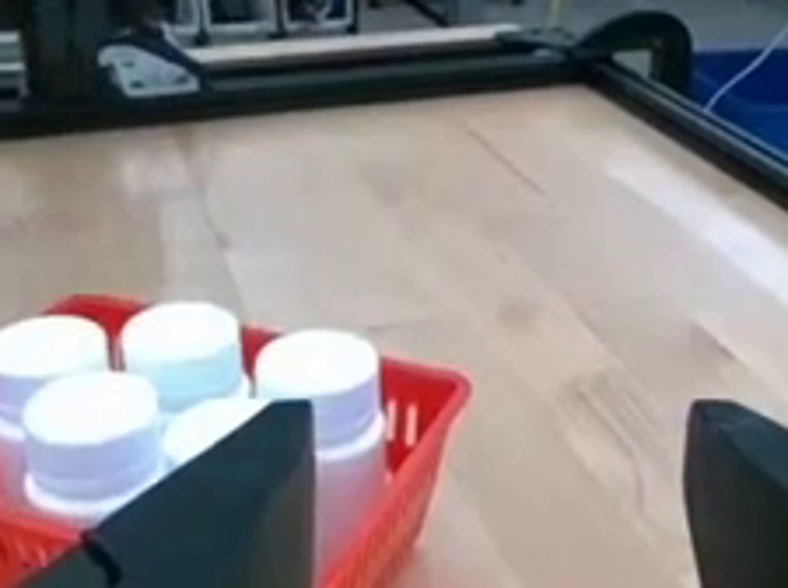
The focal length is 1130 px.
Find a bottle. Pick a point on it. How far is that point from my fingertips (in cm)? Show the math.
Where the fingertips would meet: at (493, 443), depth: about 10.9 cm
Bottle: at (183, 334), depth: about 34.2 cm
Ahead = object depth - fingertip depth = 34.2 - 10.9 = 23.3 cm
Right of the fingertips: about -7.1 cm
Down from the fingertips: about 0.7 cm
Distance = sqrt(ahead^2 + right^2 + down^2) = sqrt(23.3^2 + (-7.1)^2 + 0.7^2) = 24.4 cm
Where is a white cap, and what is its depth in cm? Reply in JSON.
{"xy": [50, 348], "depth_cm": 33.4}
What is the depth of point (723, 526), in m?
0.095
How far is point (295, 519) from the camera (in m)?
0.091
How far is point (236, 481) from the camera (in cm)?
8.5
